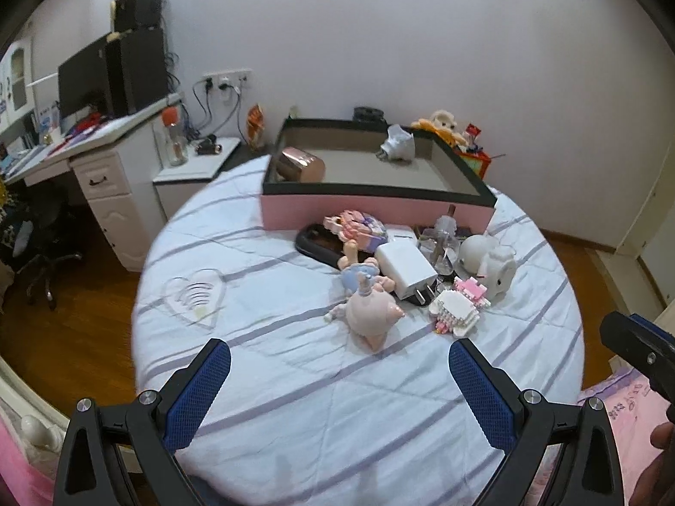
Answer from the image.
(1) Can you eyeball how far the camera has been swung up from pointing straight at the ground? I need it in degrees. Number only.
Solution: 45
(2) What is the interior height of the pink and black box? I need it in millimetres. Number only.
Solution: 53
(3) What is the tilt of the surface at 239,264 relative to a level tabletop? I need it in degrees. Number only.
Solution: 0
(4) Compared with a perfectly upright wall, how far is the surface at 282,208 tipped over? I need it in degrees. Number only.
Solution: 5
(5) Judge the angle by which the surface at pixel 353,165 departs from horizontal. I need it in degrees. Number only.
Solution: 0
